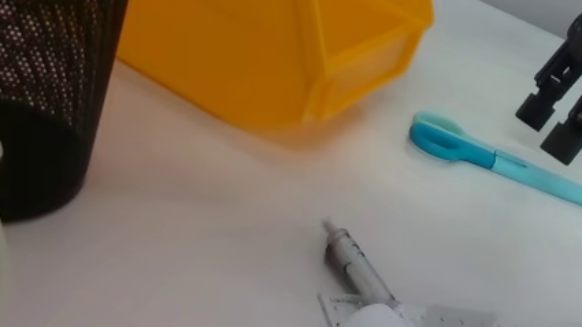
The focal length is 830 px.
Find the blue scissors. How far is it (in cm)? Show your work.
Position in the image: (436, 134)
Edges: (412, 123), (570, 202)
Size in pixels = √((570 - 412)² + (202 - 123)²) = 177 px
True size ≈ 10.6 cm
Depth = focal length · true size / size in pixels = 830 · 10.6 / 177 = 49.7 cm
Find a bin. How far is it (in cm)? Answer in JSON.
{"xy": [281, 3], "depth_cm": 38.5}
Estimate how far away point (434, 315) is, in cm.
34.1
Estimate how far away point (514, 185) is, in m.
0.49
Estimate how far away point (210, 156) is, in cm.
40.1
